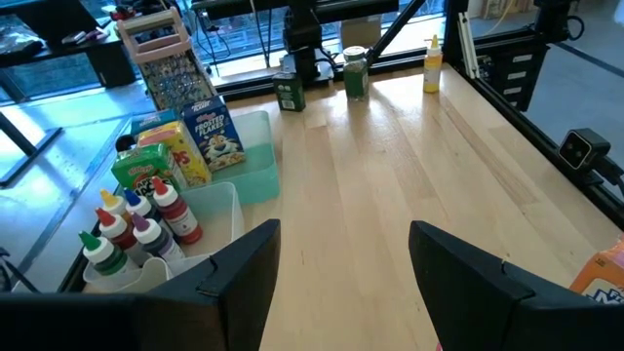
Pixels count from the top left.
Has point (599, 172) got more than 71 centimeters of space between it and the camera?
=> no
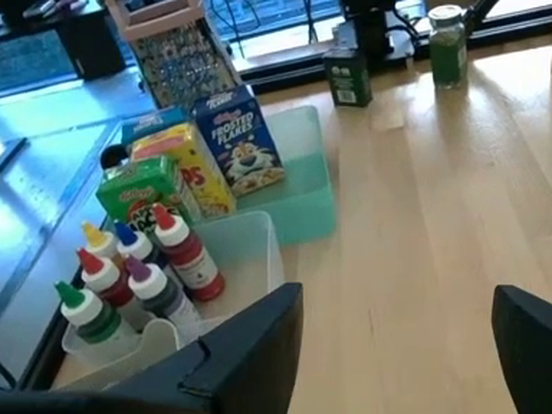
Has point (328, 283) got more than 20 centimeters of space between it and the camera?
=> yes
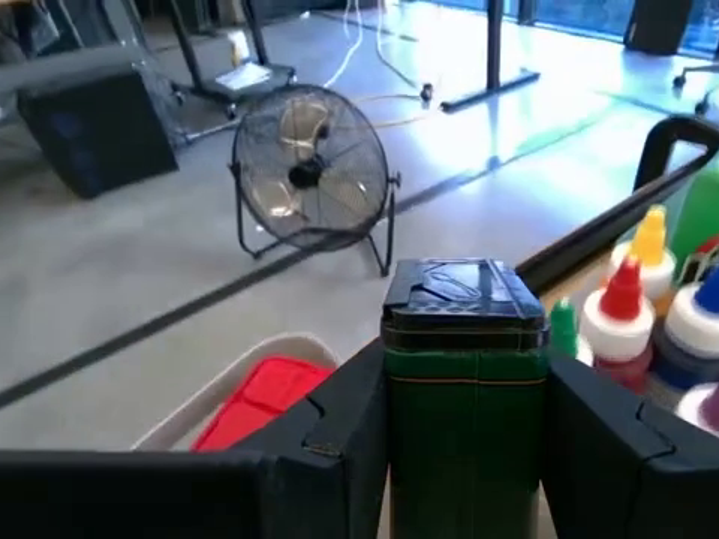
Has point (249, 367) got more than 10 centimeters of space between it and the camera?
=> yes
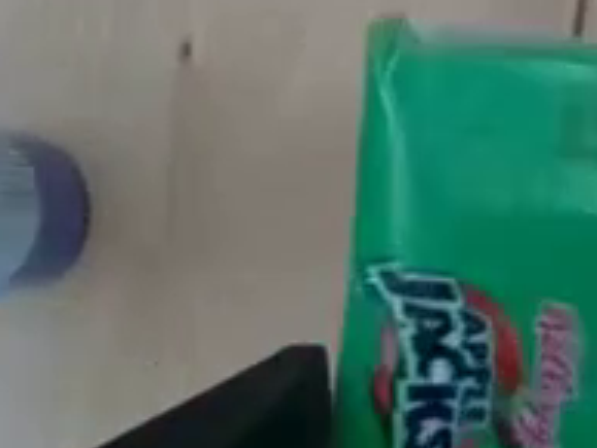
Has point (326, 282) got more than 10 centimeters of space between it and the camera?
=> yes
